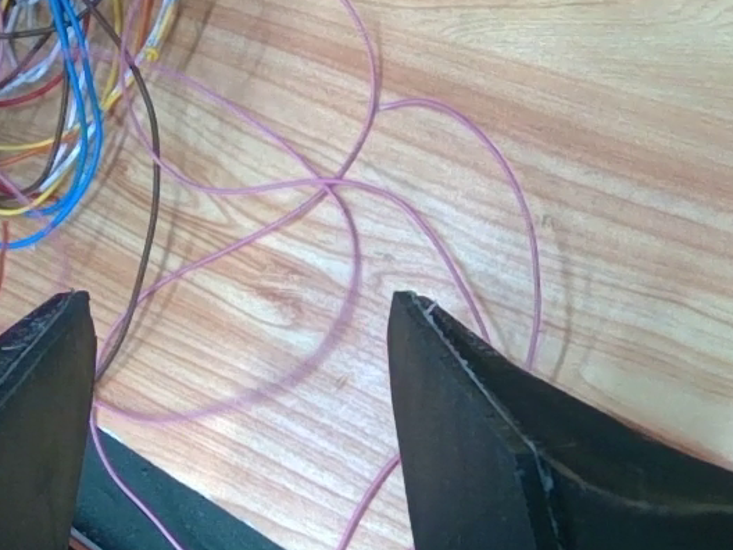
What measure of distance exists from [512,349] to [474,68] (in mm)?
72

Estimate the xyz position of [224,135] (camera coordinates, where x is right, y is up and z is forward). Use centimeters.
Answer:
(-4.2, 4.1, 25.9)

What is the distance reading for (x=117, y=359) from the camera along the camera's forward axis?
0.862 feet

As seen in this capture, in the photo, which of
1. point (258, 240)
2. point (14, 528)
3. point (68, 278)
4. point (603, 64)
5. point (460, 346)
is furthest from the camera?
point (68, 278)

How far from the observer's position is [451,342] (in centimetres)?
12.0

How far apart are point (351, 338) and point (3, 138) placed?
142 mm

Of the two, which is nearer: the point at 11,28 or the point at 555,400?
the point at 555,400

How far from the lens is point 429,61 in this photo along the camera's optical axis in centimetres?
24.0

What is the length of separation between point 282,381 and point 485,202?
71 mm

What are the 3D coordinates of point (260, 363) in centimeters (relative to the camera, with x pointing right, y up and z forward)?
(-3.0, -2.4, 24.6)

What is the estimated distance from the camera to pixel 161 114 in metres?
0.27

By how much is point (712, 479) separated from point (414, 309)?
63 millimetres

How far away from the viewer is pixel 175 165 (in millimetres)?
263

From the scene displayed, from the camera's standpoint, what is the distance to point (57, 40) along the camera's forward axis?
10.31 inches

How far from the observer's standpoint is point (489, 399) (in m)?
0.10

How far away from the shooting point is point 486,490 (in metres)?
0.09

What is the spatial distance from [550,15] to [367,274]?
8.0cm

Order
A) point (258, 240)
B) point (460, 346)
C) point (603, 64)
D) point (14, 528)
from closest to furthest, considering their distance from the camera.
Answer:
point (14, 528), point (460, 346), point (603, 64), point (258, 240)

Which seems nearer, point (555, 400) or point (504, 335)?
point (555, 400)

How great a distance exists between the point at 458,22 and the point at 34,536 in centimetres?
17.6

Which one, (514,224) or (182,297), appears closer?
(514,224)

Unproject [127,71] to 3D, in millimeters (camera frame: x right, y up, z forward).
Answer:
(-74, 63, 265)

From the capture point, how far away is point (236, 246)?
0.827ft
